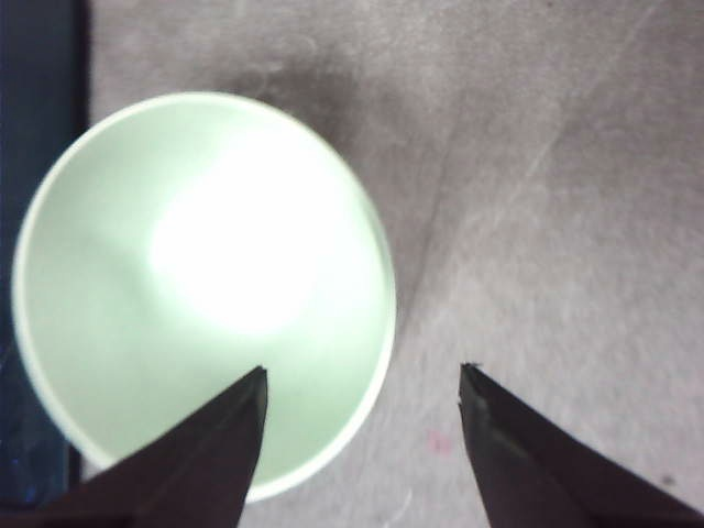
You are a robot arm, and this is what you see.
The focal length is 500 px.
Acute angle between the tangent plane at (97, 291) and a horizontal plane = 76 deg
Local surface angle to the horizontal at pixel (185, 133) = 70 deg
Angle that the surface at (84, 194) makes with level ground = 75 deg
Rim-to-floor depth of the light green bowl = 0.053 m
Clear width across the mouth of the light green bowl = 0.130 m
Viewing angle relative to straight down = 11 deg
